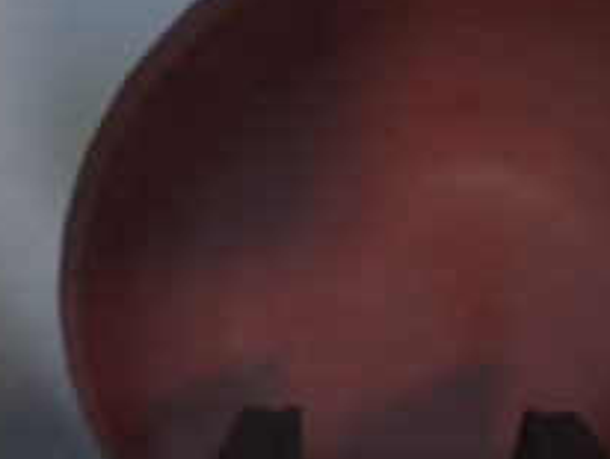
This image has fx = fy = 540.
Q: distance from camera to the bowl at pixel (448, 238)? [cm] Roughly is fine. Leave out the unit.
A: 8
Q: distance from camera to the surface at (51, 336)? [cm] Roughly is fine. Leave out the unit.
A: 10
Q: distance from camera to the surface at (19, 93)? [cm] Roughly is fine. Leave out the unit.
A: 8
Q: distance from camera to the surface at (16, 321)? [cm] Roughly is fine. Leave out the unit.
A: 10
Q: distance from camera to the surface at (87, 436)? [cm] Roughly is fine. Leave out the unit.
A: 10
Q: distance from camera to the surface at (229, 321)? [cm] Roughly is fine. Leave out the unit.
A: 8
